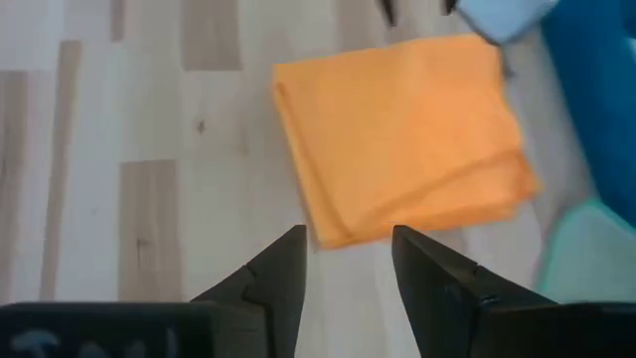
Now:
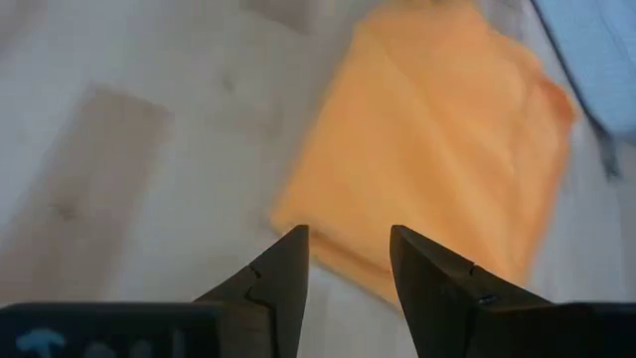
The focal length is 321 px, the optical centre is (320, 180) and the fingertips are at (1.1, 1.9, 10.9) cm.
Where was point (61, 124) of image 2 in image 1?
[116, 194]
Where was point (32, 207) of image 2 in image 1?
[123, 246]
